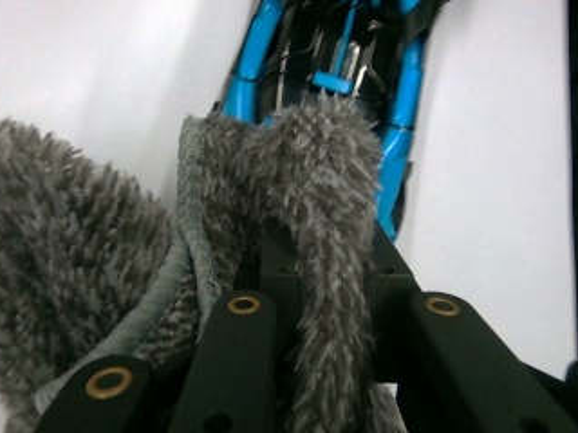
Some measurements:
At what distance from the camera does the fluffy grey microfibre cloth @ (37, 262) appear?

10.5 centimeters.

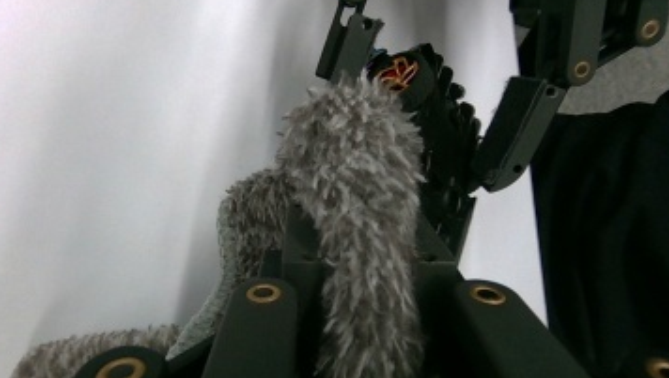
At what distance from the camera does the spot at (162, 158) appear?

16.7 centimeters.

